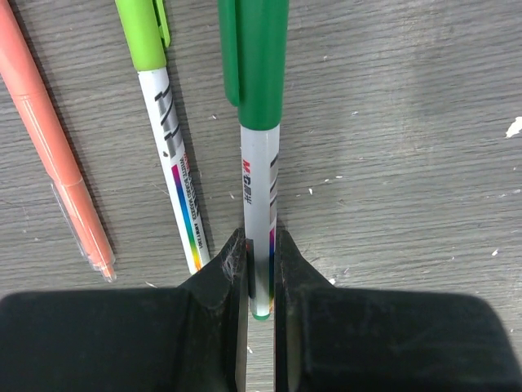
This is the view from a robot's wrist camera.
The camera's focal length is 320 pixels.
If the gripper wants to line up with the green cap at [143, 20], which way should it move laterally?
A) right B) left
B
The green cap at [143, 20] doesn't move. Which way, right or left, does the green pen at [253, 26] need to travel in the image to reach it?
A) right B) left
B
The green cap at [143, 20] is staying where it is; to get the green pen at [253, 26] there, must it go farther from the camera or closer to it?
A) closer B) farther
B
